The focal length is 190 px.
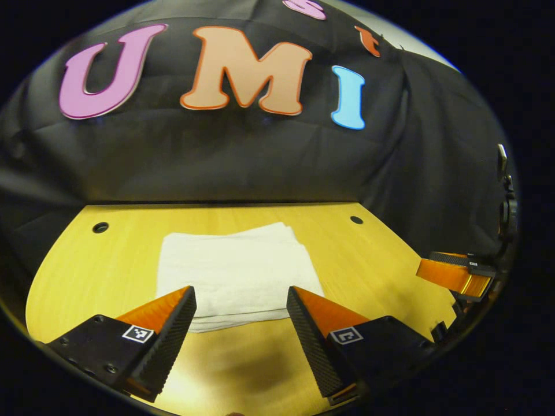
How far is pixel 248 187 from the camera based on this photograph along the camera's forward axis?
0.489 metres

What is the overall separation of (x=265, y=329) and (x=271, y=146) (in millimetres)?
445

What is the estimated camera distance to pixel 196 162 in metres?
0.392

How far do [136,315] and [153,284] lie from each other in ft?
0.710

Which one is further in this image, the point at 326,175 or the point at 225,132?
the point at 326,175

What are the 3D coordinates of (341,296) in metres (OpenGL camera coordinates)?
(0.130, -0.186, -0.299)

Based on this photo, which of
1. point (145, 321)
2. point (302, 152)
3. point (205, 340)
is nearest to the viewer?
point (145, 321)

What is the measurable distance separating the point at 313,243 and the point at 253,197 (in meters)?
0.218

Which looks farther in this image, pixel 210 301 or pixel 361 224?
pixel 361 224

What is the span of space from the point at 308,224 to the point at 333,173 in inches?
8.58

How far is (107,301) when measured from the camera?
15.7 cm

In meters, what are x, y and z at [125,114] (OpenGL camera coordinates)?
(-0.311, 0.237, -0.246)

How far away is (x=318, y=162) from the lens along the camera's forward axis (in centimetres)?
53.3

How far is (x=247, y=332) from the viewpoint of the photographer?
0.677 ft

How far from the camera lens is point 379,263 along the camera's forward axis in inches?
16.10

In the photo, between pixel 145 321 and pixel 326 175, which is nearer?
pixel 145 321

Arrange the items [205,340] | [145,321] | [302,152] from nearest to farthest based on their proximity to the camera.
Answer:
1. [145,321]
2. [205,340]
3. [302,152]

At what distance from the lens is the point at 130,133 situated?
277mm

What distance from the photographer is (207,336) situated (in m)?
0.183

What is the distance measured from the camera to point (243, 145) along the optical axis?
0.418 metres

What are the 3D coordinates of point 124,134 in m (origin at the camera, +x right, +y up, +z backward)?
(-0.325, 0.191, -0.272)

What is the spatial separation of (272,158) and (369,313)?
46.2 cm

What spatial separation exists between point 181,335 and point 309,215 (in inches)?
19.85
